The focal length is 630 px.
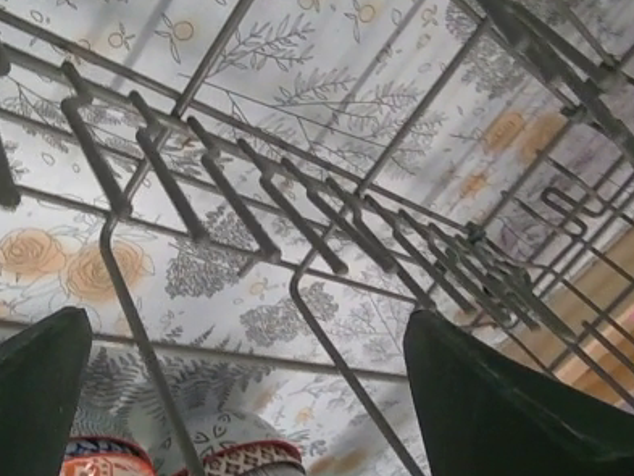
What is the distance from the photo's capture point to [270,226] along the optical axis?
345mm

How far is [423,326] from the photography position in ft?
0.435

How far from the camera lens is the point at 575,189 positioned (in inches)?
19.05

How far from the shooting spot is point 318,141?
1.061 ft

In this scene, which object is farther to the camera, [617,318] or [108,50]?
[617,318]

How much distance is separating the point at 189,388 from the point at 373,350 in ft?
0.501

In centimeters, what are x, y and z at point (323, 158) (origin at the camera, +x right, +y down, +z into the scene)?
(0.3, -4.2, 33.3)

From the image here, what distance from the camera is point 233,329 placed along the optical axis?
38.7 cm

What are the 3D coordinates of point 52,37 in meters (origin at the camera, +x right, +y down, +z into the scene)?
(-0.097, -0.074, 0.222)

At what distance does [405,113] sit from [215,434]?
0.705 feet

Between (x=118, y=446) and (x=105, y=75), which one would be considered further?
(x=118, y=446)

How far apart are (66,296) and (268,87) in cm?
14.3

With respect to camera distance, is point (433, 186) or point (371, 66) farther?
point (433, 186)

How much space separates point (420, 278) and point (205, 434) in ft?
0.608

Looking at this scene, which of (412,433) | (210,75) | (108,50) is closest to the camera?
(108,50)

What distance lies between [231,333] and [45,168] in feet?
0.562

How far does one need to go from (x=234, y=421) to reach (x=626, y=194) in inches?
14.48

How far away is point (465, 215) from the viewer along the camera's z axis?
433mm

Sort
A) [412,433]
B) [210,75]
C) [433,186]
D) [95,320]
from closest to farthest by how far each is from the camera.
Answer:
[210,75]
[95,320]
[433,186]
[412,433]

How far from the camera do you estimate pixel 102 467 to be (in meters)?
0.344

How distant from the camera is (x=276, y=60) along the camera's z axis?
0.280m

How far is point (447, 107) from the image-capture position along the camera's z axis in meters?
0.356

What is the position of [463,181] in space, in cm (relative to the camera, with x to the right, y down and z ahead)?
(9.2, -3.6, 40.8)
